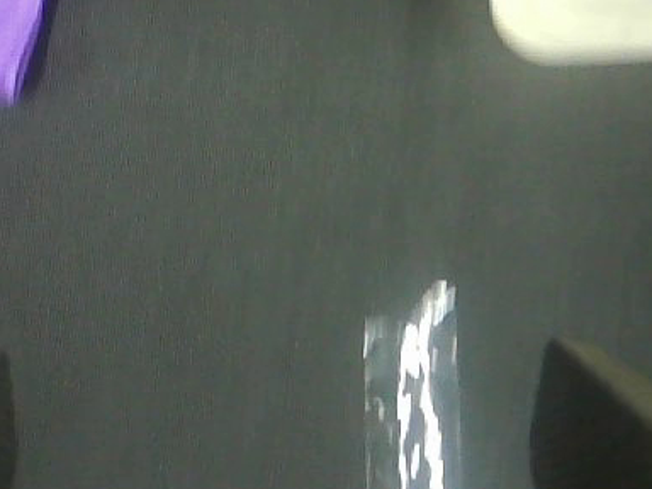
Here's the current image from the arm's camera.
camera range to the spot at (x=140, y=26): 0.450 metres
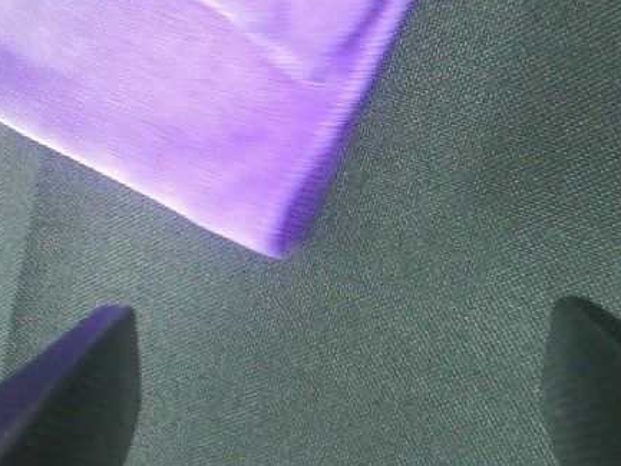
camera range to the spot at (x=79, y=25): 0.291 metres
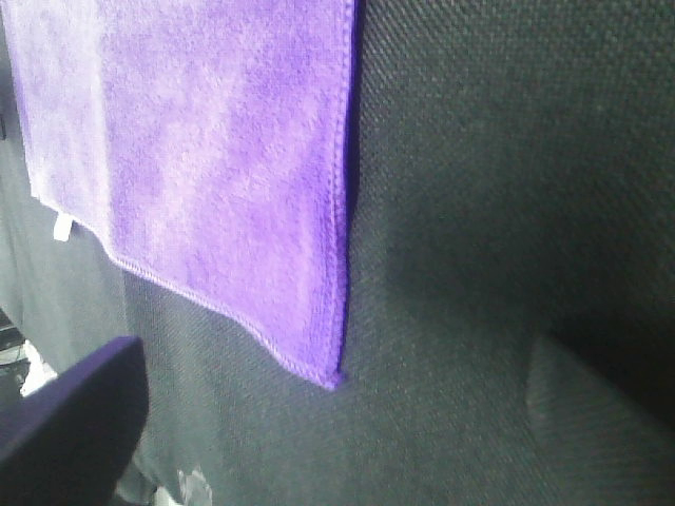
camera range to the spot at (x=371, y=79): 0.137 metres
